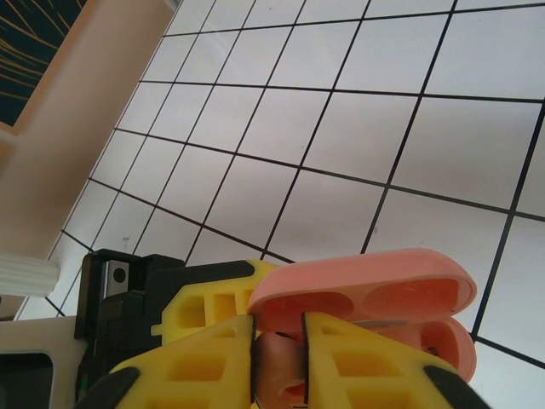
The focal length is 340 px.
Q1. Estimate the vertical offset, in the gripper's own frame, from the end-effector axis to the open pink charging case at column 366, row 294.
A1. up by 0.6 inches

Q2. Is the open pink charging case at column 366, row 294 further left than the gripper is? (yes/no)
A2. no

Q3. Distance of the open pink charging case at column 366, row 294 from the lens?
A3. 3.4 inches

